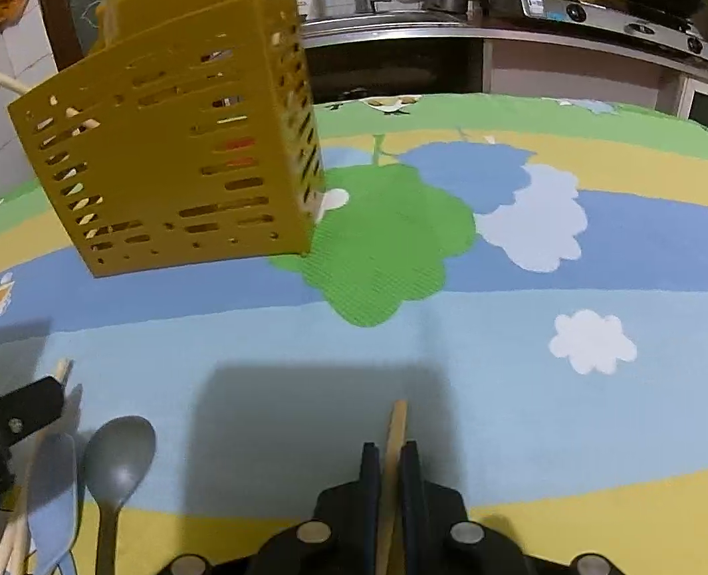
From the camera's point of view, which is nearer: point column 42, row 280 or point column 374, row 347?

Point column 374, row 347

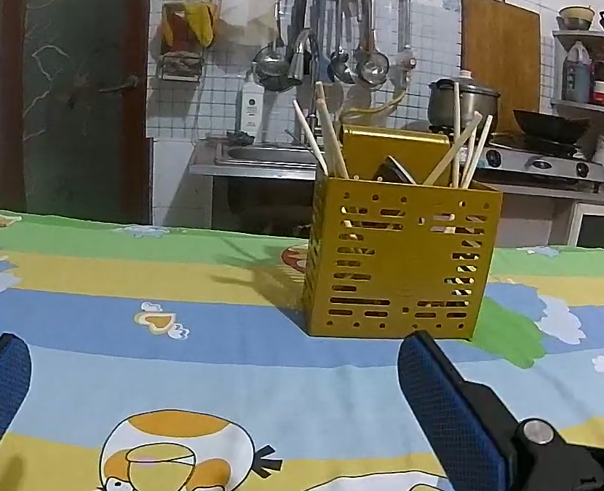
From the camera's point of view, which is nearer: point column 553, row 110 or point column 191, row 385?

Point column 191, row 385

